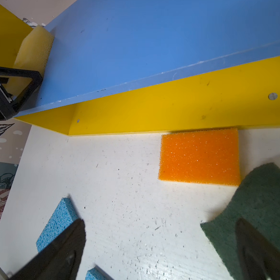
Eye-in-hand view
Prompt: How far to the side of the end effector does the wavy dark-green sponge at [274, 201] lie (metres)? Round it.
Response: 0.12 right

Prompt: What's the sideways correction so the jaws line up with the orange sponge at [199, 157] (metres)? Round it.
Response: 0.05 right

Prompt: How far away along the pointing direction is the wavy dark-green sponge at [274, 201] from the gripper fingertips (metres)? Round it.
Response: 0.06

Prompt: In the direction the gripper is pointing, how far off is the orange sponge at [199, 157] (metres)? Round it.
Response: 0.13

